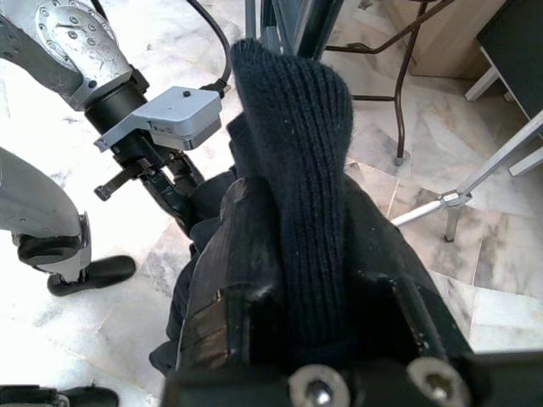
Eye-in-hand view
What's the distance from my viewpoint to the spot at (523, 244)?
It's 114.3 cm away.
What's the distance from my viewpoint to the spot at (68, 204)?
It's 46.4 cm away.
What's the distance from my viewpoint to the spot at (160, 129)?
It's 23.7 cm away.
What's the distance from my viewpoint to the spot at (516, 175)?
It's 127.9 cm away.
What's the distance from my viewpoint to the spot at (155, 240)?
It's 89.1 cm away.
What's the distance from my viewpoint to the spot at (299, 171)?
It's 6.1 cm away.
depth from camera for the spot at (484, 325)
97.6 cm, roughly.
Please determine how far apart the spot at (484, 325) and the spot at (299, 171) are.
It comes to 115.5 cm.
